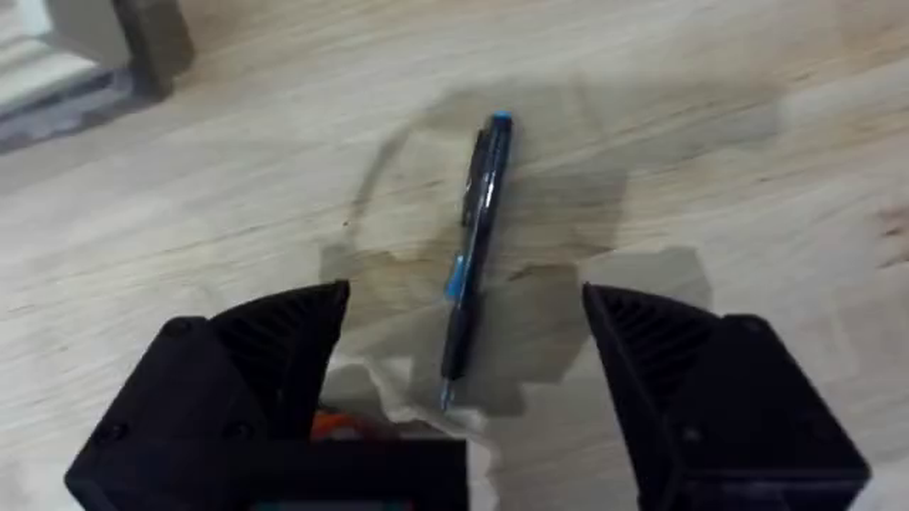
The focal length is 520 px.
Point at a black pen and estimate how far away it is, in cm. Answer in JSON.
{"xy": [493, 136], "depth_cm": 23.6}
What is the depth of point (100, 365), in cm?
26.8
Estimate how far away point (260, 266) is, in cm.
26.1
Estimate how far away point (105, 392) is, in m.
0.269
